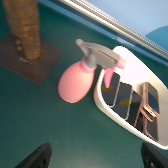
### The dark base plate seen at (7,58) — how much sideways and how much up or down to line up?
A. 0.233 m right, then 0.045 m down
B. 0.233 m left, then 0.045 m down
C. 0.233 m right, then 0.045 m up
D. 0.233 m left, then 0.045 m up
D. 0.233 m left, then 0.045 m up

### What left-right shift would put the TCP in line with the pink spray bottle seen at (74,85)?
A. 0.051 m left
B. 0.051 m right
A. 0.051 m left

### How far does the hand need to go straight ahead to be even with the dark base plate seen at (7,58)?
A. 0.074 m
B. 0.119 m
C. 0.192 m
C. 0.192 m

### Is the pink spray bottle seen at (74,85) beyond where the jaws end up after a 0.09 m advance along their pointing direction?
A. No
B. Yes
B. Yes

